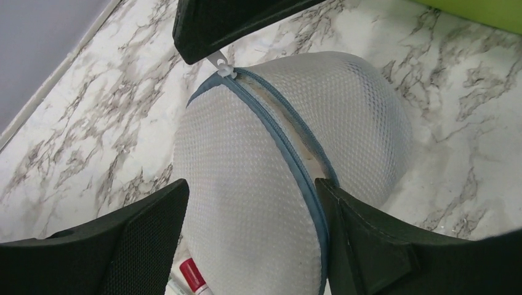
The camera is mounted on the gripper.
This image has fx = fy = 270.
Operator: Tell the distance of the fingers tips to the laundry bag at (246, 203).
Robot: 1.3cm
